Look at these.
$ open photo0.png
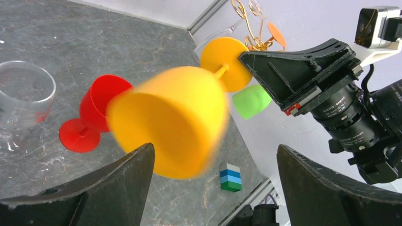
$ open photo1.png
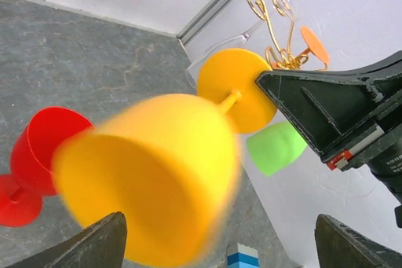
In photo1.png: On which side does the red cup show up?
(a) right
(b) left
(b)
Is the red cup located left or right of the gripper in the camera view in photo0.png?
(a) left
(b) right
(a)
